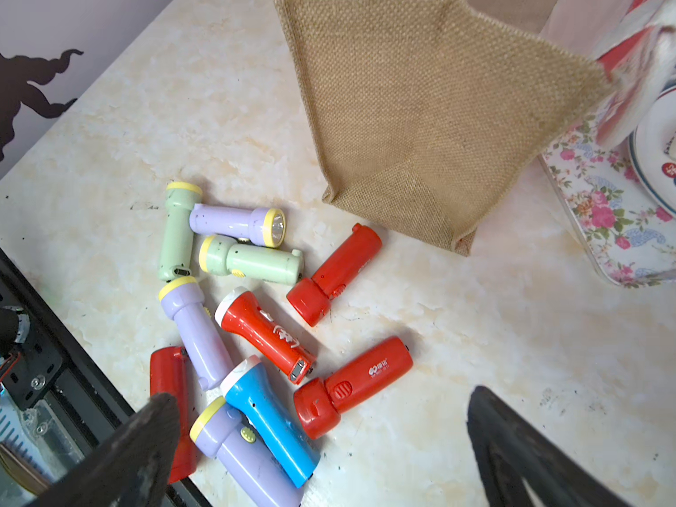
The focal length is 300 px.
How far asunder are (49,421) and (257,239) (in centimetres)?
32.3

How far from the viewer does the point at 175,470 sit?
11.40 inches

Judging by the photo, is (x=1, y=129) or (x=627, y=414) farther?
(x=1, y=129)

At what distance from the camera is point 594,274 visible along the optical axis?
1.110 feet

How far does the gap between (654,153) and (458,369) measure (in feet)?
1.048

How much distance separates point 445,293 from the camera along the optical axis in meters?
0.348

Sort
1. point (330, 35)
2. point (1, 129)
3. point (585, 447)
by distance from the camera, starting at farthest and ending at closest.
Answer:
1. point (1, 129)
2. point (585, 447)
3. point (330, 35)

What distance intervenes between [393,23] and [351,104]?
0.225 ft

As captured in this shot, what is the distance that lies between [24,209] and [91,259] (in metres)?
0.170

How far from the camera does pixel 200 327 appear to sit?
332 millimetres

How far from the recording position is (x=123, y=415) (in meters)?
0.346

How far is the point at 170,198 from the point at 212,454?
10.91 inches

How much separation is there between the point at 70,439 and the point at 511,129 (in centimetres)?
52.6

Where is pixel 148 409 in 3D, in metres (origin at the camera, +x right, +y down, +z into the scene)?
(-0.054, 0.041, 0.084)

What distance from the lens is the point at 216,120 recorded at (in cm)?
45.5

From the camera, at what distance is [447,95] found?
206 mm

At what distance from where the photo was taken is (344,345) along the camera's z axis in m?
0.344

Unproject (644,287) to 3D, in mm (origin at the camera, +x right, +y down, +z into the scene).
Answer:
(319, 32, 330)

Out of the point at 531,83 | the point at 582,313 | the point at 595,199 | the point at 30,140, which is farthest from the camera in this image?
the point at 30,140

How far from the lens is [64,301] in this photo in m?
0.397

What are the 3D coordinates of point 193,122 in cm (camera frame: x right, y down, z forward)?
(-23.4, -19.7, 45.8)

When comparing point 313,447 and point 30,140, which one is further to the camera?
point 30,140
